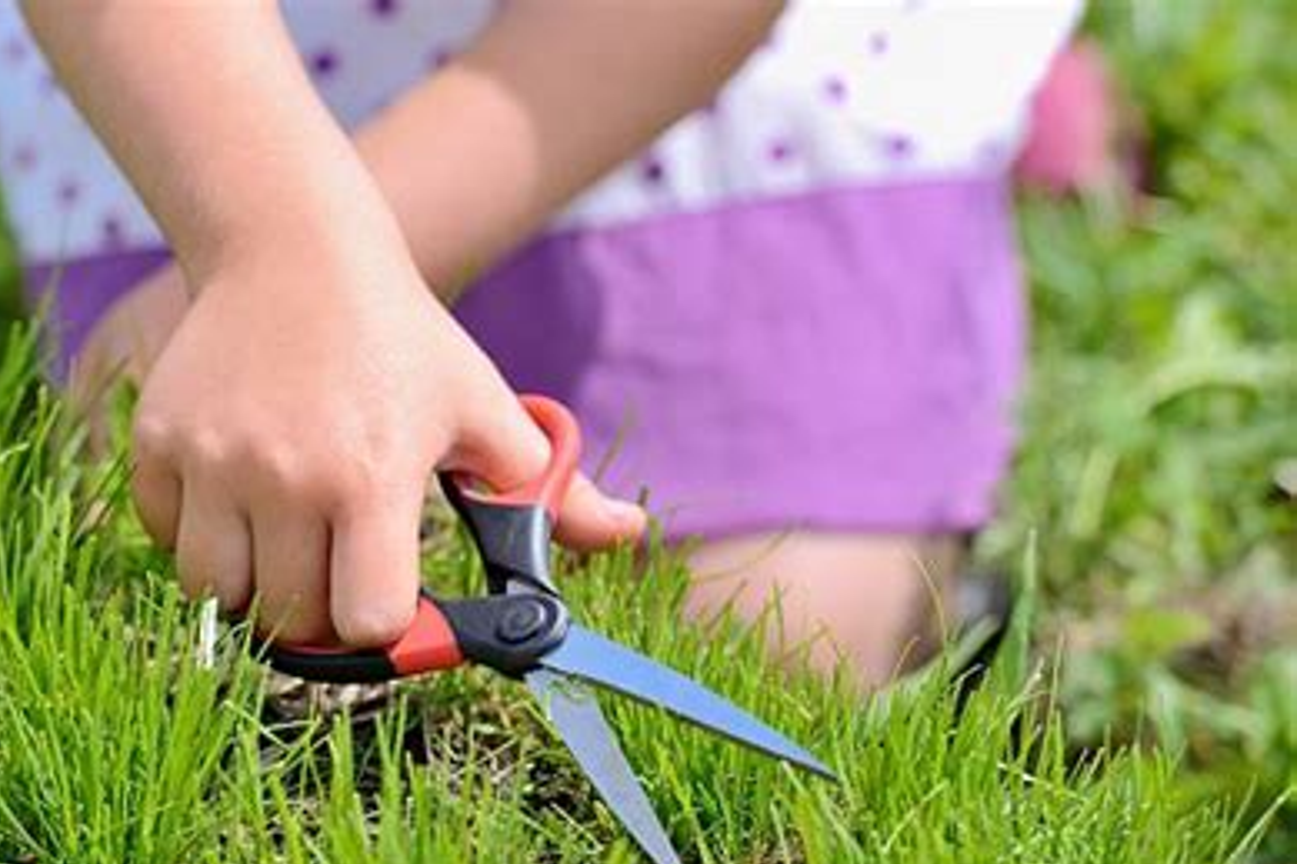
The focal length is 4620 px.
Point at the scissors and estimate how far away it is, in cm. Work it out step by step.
Pixel: (545, 645)
Opposite edges: (445, 492), (831, 778)
Size in pixels = sqrt((831 - 445)^2 + (778 - 492)^2) = 480 px
Actual size: about 10.6 cm
Distance = focal length * actual size / size in pixels = 4620 * 10.6 / 480 = 102.0 cm
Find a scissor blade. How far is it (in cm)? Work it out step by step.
Pixel: (671, 695)
Opposite edges: (561, 645), (835, 775)
Size in pixels = sqrt((835 - 561)^2 + (775 - 645)^2) = 303 px
Actual size: about 6.5 cm
Distance = focal length * actual size / size in pixels = 4620 * 6.5 / 303 = 99.1 cm
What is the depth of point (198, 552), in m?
1.055
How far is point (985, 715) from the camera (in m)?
0.999
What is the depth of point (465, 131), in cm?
126.5
